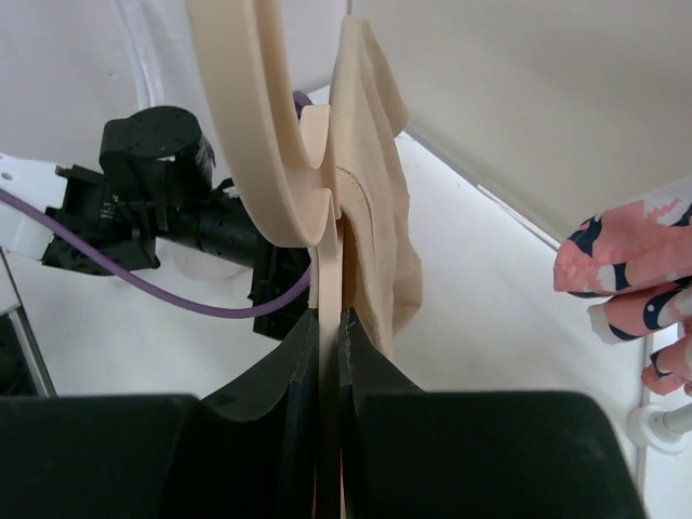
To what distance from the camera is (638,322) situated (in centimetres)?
28.3

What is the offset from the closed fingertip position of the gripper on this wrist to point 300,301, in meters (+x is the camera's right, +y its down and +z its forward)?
(-0.031, 0.009, 0.169)

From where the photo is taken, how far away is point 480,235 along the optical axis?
2.271 feet

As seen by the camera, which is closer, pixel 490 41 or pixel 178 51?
pixel 178 51

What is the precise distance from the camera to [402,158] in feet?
2.59

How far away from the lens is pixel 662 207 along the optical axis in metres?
0.25

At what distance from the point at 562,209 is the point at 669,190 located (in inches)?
17.04

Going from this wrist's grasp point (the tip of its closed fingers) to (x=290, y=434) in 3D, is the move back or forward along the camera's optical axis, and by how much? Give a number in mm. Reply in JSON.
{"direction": "back", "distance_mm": 91}

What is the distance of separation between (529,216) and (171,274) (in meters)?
0.58

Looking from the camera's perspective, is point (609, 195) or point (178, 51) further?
point (609, 195)

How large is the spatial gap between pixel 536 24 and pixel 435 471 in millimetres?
659

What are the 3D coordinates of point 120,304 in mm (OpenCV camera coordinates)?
(-328, 60, 611)

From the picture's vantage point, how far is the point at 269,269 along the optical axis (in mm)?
314

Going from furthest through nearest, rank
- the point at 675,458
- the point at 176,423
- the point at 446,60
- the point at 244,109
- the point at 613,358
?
the point at 446,60 → the point at 613,358 → the point at 675,458 → the point at 244,109 → the point at 176,423

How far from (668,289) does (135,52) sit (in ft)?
1.36

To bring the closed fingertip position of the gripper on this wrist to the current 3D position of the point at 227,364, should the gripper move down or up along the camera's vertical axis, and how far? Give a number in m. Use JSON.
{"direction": "down", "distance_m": 0.116}

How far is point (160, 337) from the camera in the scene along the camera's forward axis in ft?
1.91

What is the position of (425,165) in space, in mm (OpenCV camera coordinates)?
(141, -176, 780)

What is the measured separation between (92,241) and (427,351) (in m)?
0.42

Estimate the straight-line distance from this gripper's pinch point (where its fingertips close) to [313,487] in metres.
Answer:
0.07

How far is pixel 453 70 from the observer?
700 millimetres

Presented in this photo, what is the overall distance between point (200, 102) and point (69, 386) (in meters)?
0.40

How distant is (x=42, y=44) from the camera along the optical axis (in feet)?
1.87

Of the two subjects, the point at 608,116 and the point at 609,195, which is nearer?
the point at 608,116

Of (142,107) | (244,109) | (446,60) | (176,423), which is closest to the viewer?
(176,423)

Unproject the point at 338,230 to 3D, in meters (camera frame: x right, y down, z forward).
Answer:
(-0.003, -0.011, 0.150)

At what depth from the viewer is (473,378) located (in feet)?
1.83
